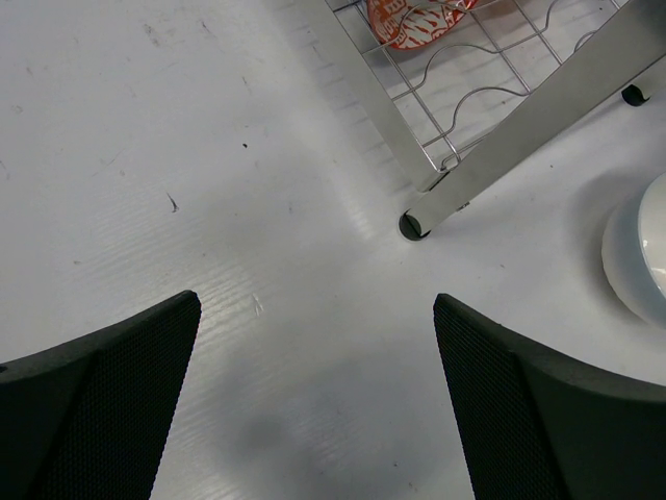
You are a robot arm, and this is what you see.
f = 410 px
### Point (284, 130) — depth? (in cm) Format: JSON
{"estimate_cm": 30.2}

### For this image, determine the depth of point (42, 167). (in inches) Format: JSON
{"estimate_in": 10.5}

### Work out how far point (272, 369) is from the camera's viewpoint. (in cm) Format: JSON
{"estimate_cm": 26.1}

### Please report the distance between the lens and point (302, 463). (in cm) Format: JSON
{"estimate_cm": 25.1}

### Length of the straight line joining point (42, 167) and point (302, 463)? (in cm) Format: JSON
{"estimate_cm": 25.5}

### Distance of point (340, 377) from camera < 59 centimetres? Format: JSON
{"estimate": true}

